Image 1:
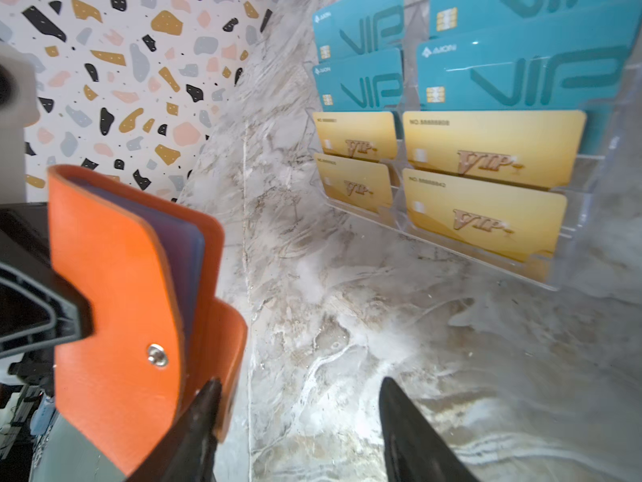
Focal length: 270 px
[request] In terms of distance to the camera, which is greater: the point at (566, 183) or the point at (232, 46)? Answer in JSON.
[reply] {"value": "point at (232, 46)"}
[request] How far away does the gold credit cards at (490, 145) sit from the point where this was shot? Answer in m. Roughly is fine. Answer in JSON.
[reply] {"value_m": 0.15}
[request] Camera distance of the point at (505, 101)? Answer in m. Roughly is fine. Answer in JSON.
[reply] {"value_m": 0.14}
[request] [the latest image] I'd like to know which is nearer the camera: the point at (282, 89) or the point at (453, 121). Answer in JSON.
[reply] {"value": "point at (453, 121)"}
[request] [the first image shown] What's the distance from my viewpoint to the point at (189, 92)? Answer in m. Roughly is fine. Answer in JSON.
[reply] {"value_m": 0.61}
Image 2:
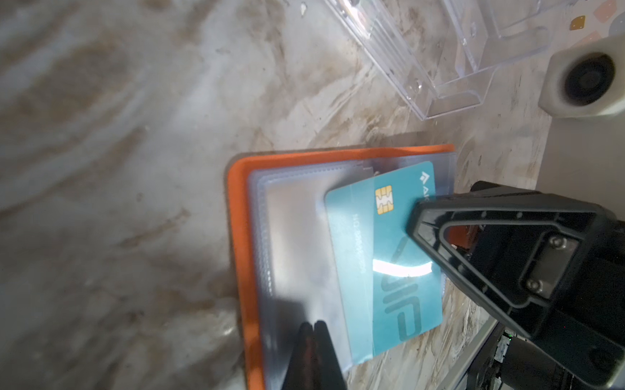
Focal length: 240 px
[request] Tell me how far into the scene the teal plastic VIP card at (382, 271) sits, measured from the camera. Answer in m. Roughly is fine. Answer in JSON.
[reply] {"value_m": 0.11}
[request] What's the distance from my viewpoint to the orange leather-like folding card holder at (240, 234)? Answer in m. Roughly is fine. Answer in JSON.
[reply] {"value_m": 0.08}
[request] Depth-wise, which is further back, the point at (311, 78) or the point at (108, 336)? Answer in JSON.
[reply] {"value": "point at (311, 78)"}
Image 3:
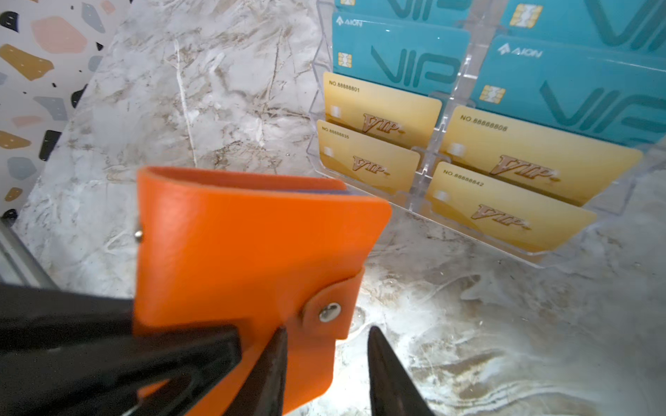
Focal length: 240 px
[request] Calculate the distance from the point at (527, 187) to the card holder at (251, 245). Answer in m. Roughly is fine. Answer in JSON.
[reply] {"value_m": 0.17}
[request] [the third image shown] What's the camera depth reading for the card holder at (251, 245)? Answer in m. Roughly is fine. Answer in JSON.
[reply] {"value_m": 0.07}
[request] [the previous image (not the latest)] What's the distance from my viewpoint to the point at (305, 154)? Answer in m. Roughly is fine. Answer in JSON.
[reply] {"value_m": 0.10}
